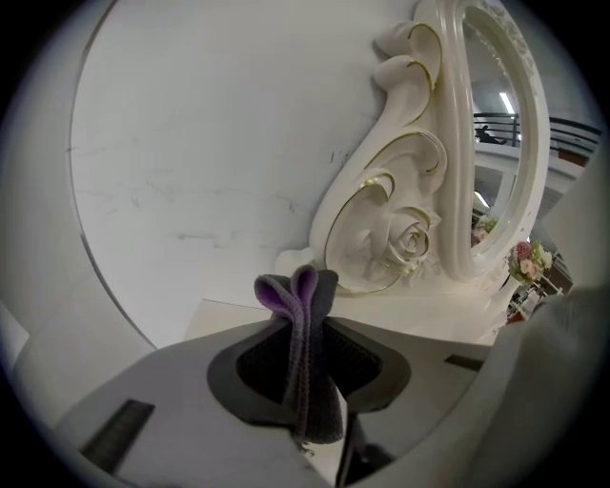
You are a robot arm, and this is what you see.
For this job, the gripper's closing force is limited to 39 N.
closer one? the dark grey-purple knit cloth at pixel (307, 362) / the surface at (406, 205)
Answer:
the dark grey-purple knit cloth at pixel (307, 362)
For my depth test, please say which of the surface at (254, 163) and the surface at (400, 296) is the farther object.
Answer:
the surface at (400, 296)
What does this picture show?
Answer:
A fisheye wrist-camera view shows a gripper holding a piece of fabric in front of an ornate white mirror with gold trim and a pale wall.
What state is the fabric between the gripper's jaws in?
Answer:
Pinched and folded
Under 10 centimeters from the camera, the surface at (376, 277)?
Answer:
no
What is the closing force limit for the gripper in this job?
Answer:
The gripper's closing force is limited to 39 N.
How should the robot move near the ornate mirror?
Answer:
Slowly, without bumping it
